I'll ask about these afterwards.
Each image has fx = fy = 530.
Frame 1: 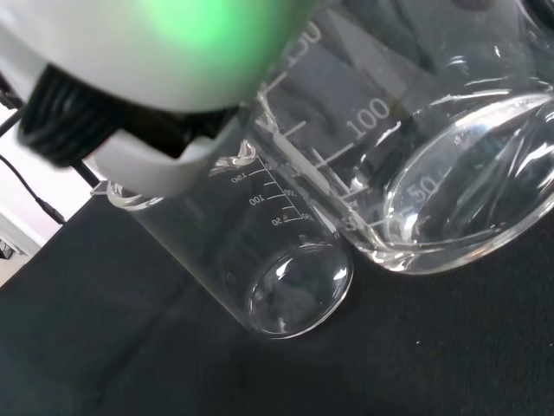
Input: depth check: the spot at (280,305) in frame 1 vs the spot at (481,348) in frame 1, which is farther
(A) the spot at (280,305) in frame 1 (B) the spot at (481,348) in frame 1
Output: A
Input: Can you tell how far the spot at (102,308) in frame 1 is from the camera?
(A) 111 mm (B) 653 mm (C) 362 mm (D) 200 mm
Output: C
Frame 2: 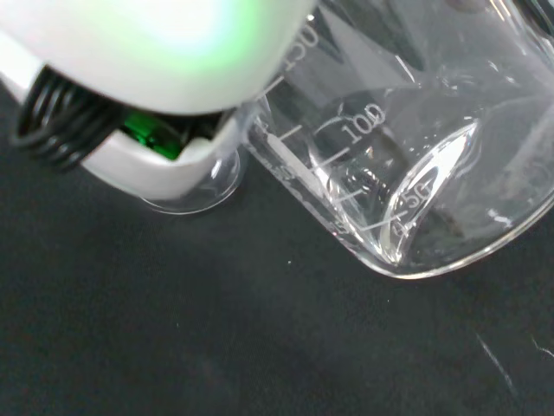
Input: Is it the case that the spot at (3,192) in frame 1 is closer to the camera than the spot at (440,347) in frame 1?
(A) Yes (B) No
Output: B
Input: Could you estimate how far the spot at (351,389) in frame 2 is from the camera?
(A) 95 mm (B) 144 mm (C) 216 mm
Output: C
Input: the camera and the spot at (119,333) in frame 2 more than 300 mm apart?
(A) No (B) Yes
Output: A
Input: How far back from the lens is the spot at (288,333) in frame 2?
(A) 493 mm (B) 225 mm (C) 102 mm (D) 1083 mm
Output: B
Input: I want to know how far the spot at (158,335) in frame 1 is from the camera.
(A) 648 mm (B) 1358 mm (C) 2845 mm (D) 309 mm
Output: D
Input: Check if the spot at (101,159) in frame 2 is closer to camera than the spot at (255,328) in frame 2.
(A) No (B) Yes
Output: B
